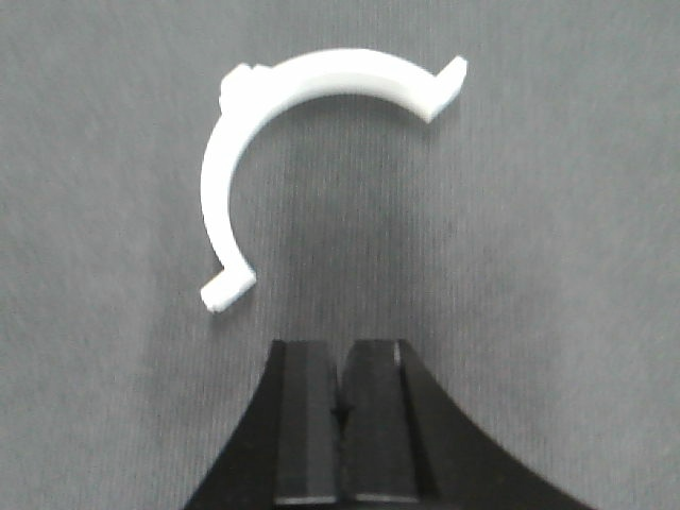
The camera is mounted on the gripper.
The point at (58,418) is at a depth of 0.222 metres.
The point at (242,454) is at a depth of 0.075 metres.
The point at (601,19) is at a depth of 0.247 metres.
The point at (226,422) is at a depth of 0.218 metres.
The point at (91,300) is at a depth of 0.229 metres.
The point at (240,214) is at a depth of 0.236 metres.
